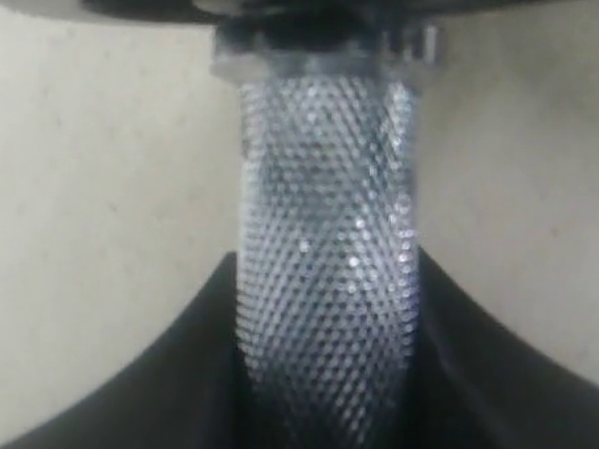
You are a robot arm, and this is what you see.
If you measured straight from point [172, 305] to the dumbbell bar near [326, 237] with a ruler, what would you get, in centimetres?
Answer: 7.5 cm
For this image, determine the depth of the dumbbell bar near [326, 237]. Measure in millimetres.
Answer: 87 mm
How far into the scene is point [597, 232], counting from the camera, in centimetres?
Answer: 11.5 cm
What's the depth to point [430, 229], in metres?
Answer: 0.128 m
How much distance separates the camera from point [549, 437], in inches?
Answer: 2.5 in
